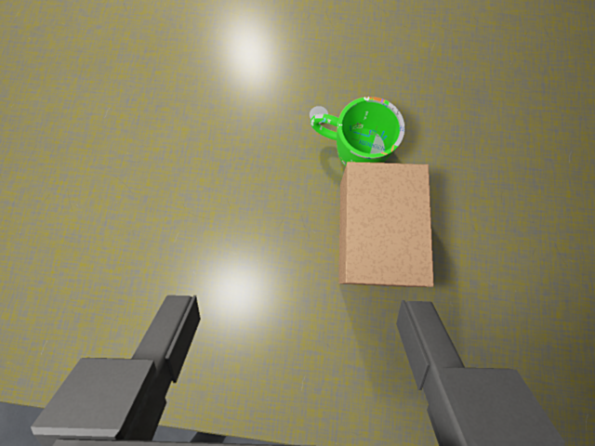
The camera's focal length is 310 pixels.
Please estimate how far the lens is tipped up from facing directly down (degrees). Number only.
12
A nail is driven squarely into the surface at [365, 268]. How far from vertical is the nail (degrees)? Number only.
0
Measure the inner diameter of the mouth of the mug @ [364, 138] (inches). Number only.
2.6
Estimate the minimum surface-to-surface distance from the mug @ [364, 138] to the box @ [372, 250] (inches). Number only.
0.4
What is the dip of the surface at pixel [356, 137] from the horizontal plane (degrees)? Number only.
0
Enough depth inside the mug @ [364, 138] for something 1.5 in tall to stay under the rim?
yes
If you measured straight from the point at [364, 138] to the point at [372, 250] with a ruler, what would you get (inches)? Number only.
6.7
